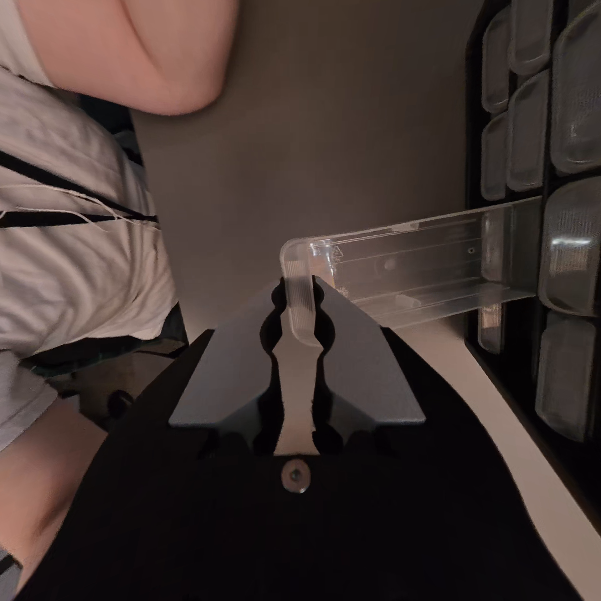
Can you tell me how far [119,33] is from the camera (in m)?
0.214

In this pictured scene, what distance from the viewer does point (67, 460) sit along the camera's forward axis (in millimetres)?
261

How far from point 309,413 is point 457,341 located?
0.206 m

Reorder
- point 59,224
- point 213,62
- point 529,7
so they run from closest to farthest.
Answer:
point 529,7 < point 213,62 < point 59,224

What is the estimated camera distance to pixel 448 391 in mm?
71

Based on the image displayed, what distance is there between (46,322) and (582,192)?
0.469 m

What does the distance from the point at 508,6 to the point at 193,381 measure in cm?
27.5

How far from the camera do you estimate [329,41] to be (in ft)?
0.791

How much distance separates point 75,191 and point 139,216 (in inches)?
2.94

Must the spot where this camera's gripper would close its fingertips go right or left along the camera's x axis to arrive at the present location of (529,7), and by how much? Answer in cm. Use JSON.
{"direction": "right", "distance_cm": 11.9}

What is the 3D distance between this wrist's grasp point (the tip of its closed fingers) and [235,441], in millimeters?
106

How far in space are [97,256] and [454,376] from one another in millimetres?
465

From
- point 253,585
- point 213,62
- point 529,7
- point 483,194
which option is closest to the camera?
point 253,585

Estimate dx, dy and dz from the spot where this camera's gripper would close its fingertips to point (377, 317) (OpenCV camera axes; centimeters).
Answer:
(5.3, 2.5, 1.5)

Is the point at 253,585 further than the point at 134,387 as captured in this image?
No

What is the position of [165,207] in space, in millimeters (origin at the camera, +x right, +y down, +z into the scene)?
(-184, -127, 344)

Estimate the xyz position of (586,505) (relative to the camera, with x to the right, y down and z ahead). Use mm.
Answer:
(110, 79, 97)

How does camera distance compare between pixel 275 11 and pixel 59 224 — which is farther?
pixel 59 224

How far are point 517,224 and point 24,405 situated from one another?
467 mm

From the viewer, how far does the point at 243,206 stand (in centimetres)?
30.8

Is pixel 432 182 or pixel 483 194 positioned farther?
pixel 432 182

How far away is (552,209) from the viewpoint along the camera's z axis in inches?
4.48

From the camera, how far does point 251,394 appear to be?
71 millimetres

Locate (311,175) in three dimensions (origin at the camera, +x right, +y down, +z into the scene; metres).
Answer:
(0.012, -0.136, 0.274)

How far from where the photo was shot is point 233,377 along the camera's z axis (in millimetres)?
76

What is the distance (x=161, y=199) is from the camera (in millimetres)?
343

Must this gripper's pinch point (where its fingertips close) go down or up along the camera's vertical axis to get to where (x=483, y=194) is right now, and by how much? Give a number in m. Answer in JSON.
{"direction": "up", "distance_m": 0.068}
